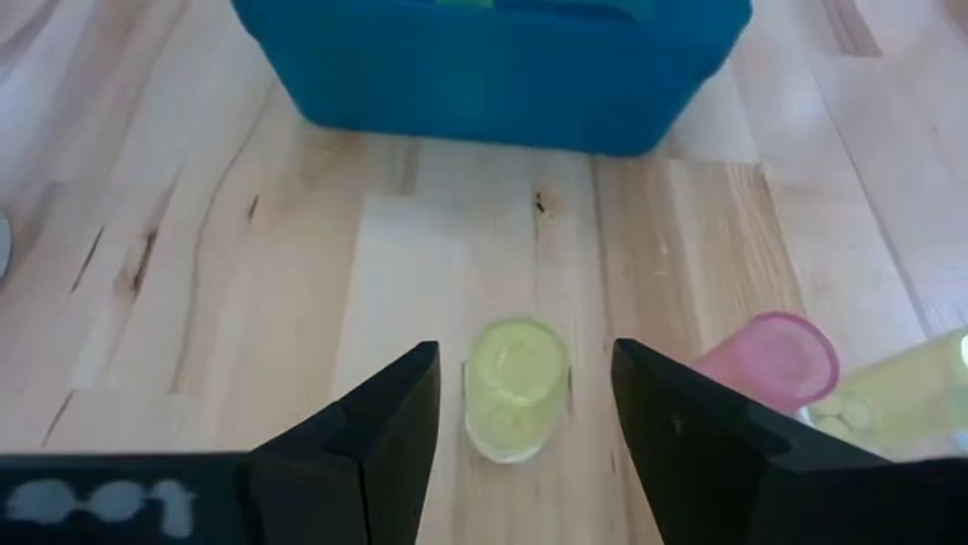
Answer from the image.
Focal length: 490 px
(1) Is pulling the pale yellow-green pill bottle at 516,373 to the left in the photo a way to move it away from the pink bottle at 775,362?
A: no B: yes
Solution: B: yes
(2) Which half of the frame is the worse place to drop a tool that must not touch the pink bottle at 775,362, right or left?
A: left B: right
Solution: B: right
